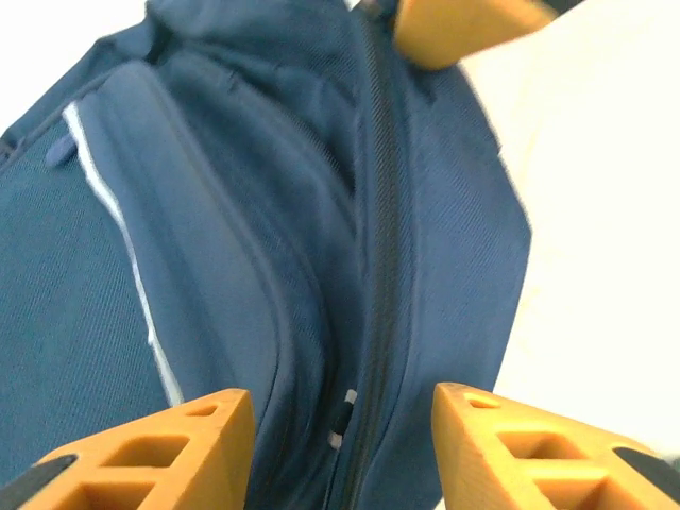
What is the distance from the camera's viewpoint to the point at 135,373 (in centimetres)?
15.7

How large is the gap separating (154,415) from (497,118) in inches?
8.15

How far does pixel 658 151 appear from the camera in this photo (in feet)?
0.591

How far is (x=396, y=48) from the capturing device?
0.100 meters

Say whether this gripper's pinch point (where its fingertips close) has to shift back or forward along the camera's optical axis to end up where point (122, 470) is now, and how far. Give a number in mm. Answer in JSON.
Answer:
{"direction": "back", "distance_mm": 33}

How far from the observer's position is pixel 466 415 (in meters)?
0.074

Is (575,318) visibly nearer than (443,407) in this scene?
No

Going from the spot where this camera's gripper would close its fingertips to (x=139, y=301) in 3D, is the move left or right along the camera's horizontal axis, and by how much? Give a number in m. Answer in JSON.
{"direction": "left", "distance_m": 0.080}

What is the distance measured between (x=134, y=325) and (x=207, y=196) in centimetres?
6.1

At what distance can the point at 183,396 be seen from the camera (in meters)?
0.146

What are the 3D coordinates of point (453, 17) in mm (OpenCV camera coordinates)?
(25, -51, 88)

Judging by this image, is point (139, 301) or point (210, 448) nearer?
point (210, 448)

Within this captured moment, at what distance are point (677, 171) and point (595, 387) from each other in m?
0.099

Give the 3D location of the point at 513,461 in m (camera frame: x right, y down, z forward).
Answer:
(0.026, 0.030, 0.060)

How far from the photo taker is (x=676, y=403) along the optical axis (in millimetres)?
146

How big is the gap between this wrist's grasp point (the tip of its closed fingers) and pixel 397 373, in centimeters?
1.7

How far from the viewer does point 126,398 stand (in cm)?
15.6

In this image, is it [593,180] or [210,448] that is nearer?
[210,448]

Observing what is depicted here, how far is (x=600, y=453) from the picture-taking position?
0.061 m

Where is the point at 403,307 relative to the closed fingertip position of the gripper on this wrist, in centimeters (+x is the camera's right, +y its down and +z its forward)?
(1.5, -2.2, 1.0)

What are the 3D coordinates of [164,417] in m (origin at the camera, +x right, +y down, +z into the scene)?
(-0.032, 0.030, 0.077)

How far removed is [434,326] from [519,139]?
0.142m

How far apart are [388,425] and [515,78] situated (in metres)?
0.197

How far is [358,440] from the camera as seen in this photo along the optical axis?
0.104 meters

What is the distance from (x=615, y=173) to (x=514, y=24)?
0.130m

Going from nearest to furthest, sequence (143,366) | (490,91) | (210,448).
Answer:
(210,448) → (143,366) → (490,91)

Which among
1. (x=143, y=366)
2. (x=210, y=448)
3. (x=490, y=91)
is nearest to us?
(x=210, y=448)
